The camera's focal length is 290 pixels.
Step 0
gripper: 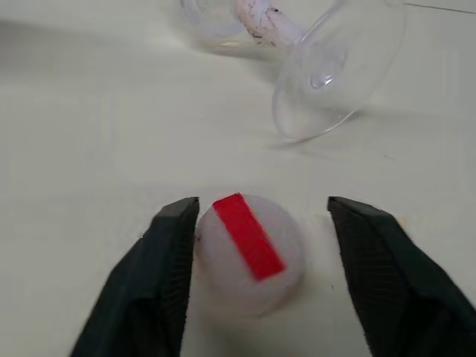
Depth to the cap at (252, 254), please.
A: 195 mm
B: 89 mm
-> B
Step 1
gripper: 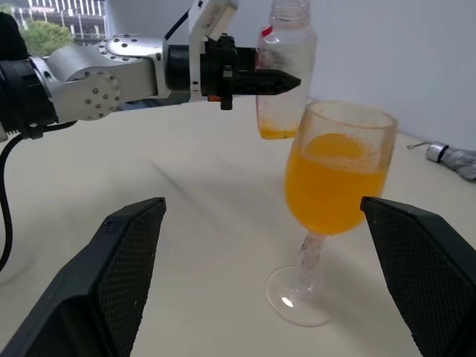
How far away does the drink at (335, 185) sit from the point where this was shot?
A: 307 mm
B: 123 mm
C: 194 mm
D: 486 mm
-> C
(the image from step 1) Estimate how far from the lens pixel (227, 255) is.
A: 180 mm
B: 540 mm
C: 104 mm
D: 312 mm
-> D
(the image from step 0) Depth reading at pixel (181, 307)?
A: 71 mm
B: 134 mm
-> A
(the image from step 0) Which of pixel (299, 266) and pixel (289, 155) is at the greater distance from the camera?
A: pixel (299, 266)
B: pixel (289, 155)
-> B
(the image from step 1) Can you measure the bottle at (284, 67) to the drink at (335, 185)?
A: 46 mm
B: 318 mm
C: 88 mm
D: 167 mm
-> D
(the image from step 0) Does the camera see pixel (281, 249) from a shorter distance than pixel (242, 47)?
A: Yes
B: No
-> A
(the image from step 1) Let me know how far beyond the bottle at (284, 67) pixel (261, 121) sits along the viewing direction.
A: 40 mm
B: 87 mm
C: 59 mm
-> C
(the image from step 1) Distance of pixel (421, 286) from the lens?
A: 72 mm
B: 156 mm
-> A
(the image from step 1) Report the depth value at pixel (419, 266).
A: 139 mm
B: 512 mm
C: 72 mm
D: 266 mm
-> C
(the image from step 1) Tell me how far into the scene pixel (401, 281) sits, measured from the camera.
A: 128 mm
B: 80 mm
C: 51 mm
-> B
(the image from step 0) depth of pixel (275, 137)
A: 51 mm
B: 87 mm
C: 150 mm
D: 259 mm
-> C
